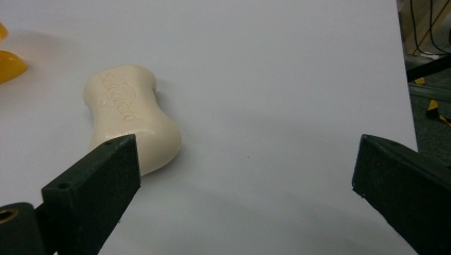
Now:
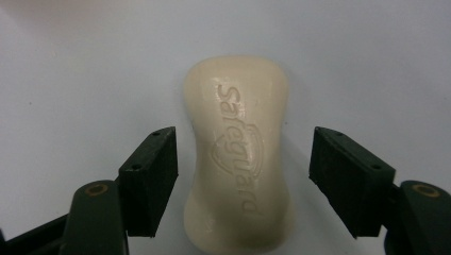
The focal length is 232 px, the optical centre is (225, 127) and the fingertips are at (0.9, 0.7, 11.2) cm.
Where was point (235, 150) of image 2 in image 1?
[114, 96]
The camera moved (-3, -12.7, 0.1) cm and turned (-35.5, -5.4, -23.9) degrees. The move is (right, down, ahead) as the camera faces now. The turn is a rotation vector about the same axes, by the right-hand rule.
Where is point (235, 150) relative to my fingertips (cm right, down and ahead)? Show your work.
Same point in image 1: (114, 96)
Lens distortion: small
With the camera's turn undone = (114, 96) rotated by (35.5, 5.4, 23.9) degrees = (166, -144)
Shift in y = -144 - 150 = -294 px
Pixels from centre = -144 - 127 = -271 px
Depth = (focal length * move down - pixels from centre * move ahead) / shift = (232 * (-12.7) - (-271) * 0.1) / (-294) = (-2946.4 - (-27.1)) / (-294) = -2919.3 / (-294) = 9.9 cm
Right of the camera = (x - centre x) * depth / focal length = (235 - 225) * 9.9 / 232 = 0.4 cm
Down from the camera = (y - centre y) * depth / focal length = (150 - 127) * 9.9 / 232 = 1.0 cm
Offset = (right, down, depth) - fingertips = (0.4, 1.0, 9.9) - (0.9, 0.7, 11.2) = (-0.5, 0.3, -1.3) cm
Would the fingertips close on that exact spot? yes
